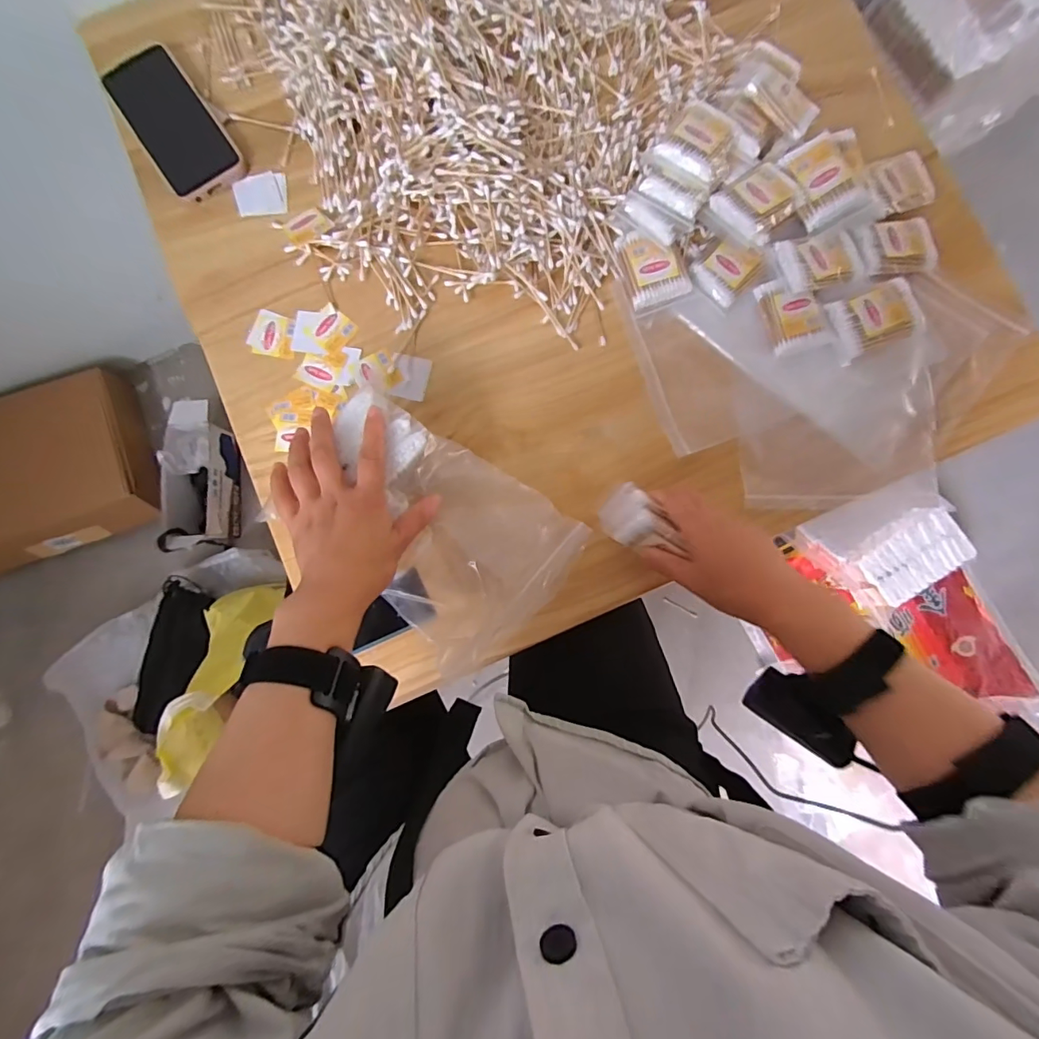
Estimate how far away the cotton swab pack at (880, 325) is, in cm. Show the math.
Edges: (835, 335), (916, 300)
Physical span across the view ≈ 8.5 cm
Span in the image = sqrt((916 - 835)^2 + (335 - 300)^2) = 88 px
Focal length ≈ 480 px
Depth = focal length * physical span / span in the image = 480 * 8.5 / 88 = 46.4 cm
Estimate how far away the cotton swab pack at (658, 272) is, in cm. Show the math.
Edges: (633, 231), (663, 305)
Physical span across the view ≈ 7.8 cm
Span in the image = sqrt((663 - 633)^2 + (305 - 231)^2) = 80 px
Depth = focal length * physical span / span in the image = 480 * 7.8 / 80 = 46.8 cm
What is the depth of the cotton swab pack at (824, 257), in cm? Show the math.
Edges: (779, 272), (858, 253)
Physical span across the view ≈ 7.9 cm
Span in the image = sqrt((858 - 779)^2 + (272 - 253)^2) = 81 px
Depth = focal length * physical span / span in the image = 480 * 7.9 / 81 = 46.8 cm
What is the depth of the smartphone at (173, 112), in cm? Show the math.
Edges: (129, 57), (216, 187)
Physical span across the view ≈ 15.7 cm
Span in the image = sqrt((216 - 129)^2 + (187 - 57)^2) = 156 px
Depth = focal length * physical span / span in the image = 480 * 15.7 / 156 = 48.3 cm
